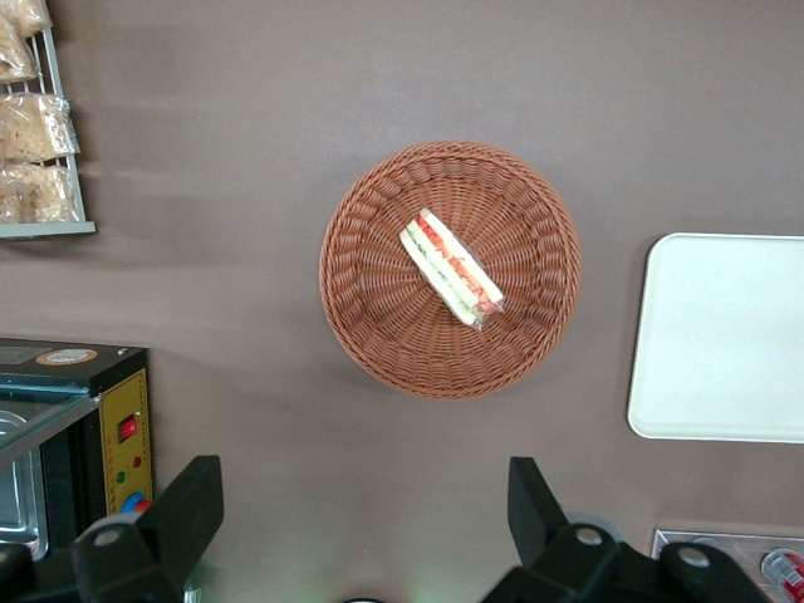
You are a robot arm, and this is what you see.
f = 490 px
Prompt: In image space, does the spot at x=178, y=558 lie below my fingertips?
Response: yes

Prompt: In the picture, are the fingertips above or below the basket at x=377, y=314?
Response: below

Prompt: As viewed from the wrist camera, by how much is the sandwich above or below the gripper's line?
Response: up by 34 mm

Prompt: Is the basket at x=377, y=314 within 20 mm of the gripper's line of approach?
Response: no

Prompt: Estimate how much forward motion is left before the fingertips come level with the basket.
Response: approx. 443 mm

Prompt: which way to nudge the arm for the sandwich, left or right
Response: right

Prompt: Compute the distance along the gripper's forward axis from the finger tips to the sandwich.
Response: approx. 353 mm

